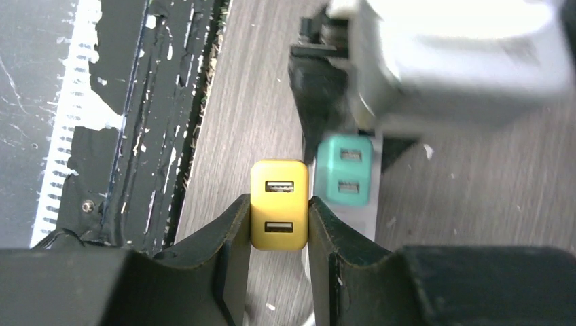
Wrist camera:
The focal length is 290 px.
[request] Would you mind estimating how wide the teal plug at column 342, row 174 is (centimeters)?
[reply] 3.1 cm.
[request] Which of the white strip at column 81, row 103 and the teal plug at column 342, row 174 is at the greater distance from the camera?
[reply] The white strip.
